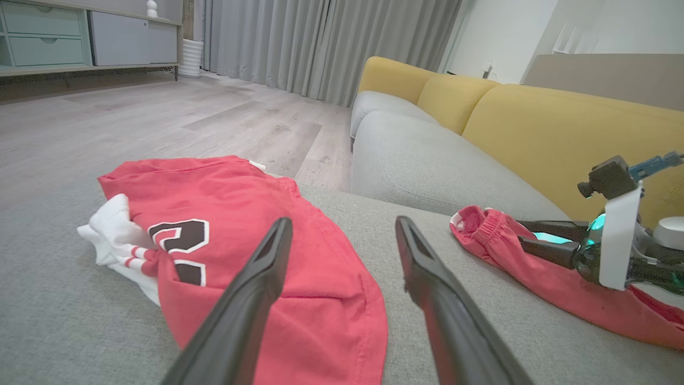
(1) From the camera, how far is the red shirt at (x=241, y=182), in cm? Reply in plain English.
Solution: Along the camera's viewing axis, the red shirt at (x=241, y=182) is 26.7 centimeters out.
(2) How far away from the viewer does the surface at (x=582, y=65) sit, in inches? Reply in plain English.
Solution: The z-distance from the camera to the surface at (x=582, y=65) is 46.4 inches.
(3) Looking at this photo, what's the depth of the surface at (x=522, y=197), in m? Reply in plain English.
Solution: The surface at (x=522, y=197) sits 0.671 meters from the camera.
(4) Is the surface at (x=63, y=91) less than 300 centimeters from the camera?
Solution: yes
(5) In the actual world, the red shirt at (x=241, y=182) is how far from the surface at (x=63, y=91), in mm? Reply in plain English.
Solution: Measured point to point, the red shirt at (x=241, y=182) and the surface at (x=63, y=91) are 2129 millimeters apart.
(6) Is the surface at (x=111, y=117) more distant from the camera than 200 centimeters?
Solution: no
